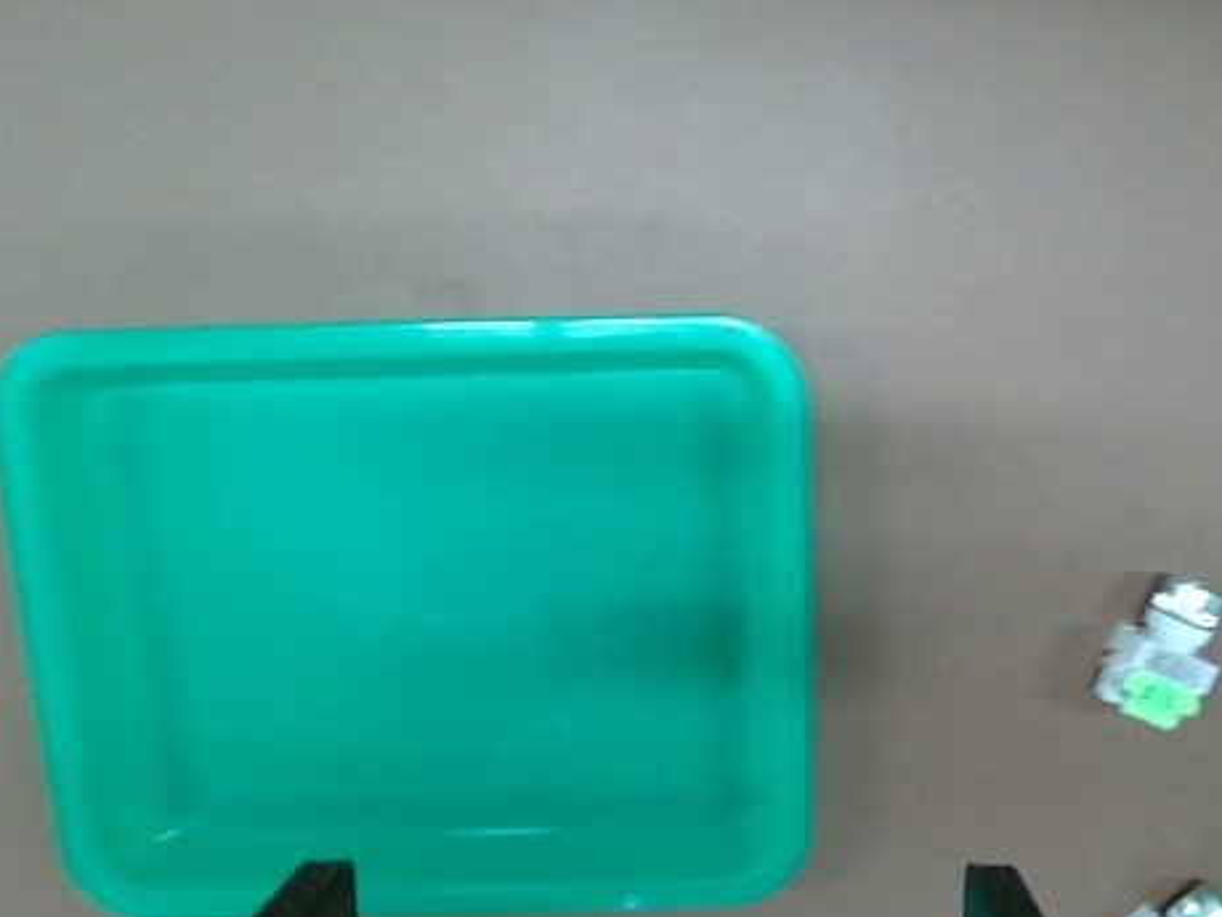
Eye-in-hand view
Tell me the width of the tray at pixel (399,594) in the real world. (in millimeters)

335 millimeters

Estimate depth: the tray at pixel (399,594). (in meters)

Close to 0.466 meters.

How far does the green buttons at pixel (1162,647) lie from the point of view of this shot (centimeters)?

That's 45.7 centimeters.

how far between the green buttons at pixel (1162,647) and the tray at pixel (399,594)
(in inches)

Straight line: 13.5 inches.

